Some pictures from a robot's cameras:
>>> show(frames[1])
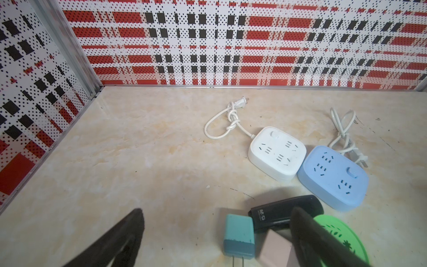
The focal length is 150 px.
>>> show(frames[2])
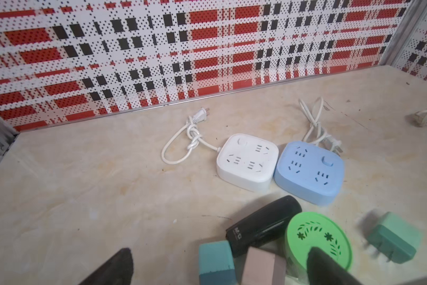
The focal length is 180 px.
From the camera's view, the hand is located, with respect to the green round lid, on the left.
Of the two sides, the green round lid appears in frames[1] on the right.
